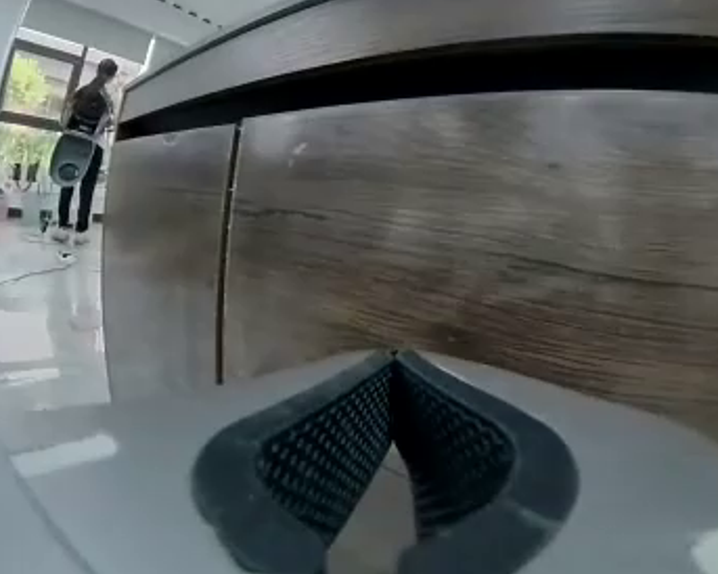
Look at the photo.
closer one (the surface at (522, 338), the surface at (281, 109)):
The surface at (522, 338)
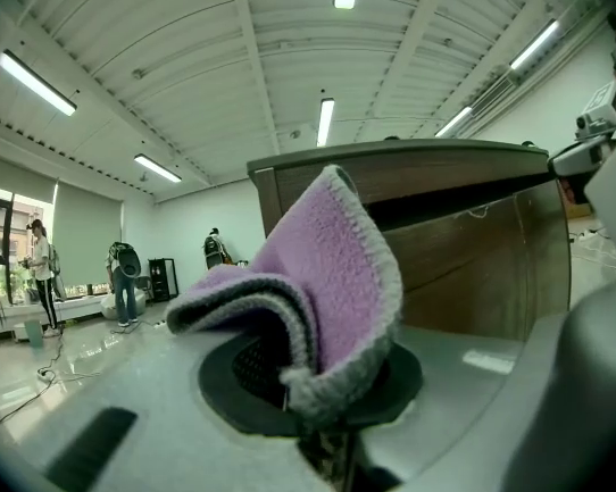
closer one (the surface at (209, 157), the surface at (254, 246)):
The surface at (209, 157)
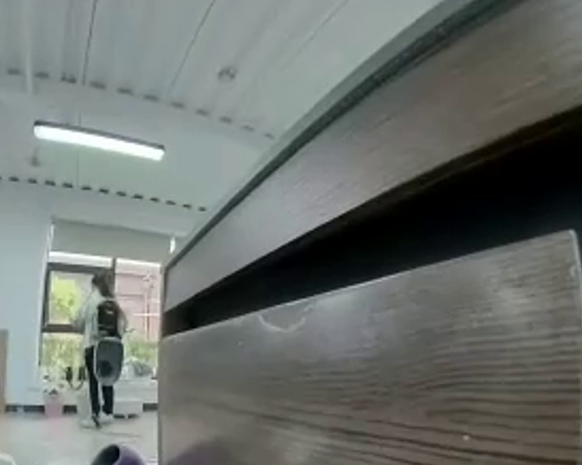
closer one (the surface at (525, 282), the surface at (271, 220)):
The surface at (525, 282)
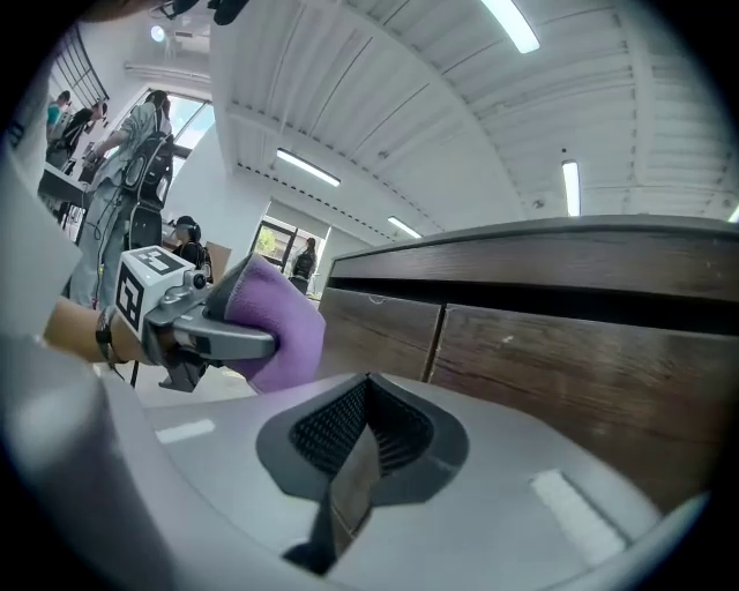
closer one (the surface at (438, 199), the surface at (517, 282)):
The surface at (517, 282)
